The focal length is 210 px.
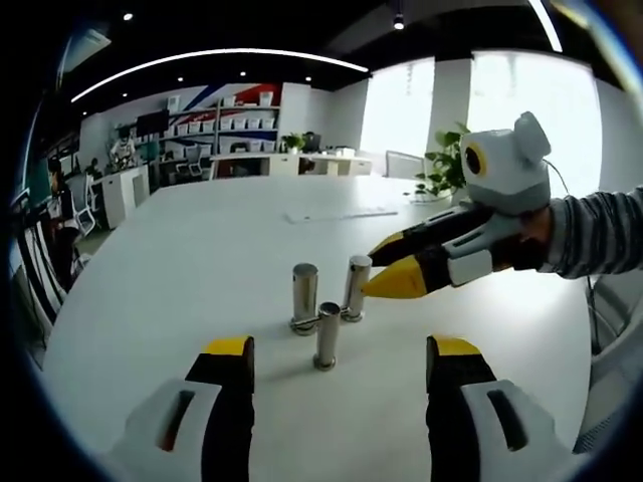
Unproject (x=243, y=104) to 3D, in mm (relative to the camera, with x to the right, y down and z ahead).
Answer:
(-2126, -3252, 3803)

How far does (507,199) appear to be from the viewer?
109mm

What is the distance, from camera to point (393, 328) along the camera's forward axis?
0.196 m

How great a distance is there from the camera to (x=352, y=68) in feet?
11.549

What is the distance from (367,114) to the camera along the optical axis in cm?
380.2

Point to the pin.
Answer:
(356, 286)

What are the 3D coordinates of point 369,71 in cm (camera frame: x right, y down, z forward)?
(71.1, -368.5, 336.6)

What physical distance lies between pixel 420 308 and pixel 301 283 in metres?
0.147

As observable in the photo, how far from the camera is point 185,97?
126.63 inches

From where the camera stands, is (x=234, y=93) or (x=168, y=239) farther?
(x=234, y=93)

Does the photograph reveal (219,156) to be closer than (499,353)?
No

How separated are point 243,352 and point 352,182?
3.058 ft

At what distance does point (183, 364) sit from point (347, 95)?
18.314 feet

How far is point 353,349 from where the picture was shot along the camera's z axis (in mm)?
170

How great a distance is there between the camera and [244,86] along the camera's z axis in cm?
379.9

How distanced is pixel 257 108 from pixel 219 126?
0.988 metres

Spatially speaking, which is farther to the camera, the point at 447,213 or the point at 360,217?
the point at 360,217

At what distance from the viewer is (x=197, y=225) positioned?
367 mm
